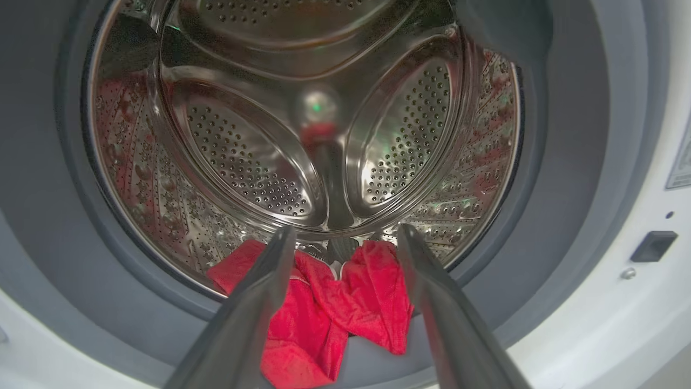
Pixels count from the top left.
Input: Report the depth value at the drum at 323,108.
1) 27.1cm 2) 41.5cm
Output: 2)
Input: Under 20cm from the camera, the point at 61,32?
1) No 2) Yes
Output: 2)
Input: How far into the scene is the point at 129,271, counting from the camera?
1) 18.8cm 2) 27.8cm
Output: 1)
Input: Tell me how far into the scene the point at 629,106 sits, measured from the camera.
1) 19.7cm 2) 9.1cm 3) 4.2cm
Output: 2)
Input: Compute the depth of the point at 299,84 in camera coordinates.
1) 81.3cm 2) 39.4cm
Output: 2)
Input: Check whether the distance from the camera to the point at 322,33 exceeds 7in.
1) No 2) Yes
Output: 2)
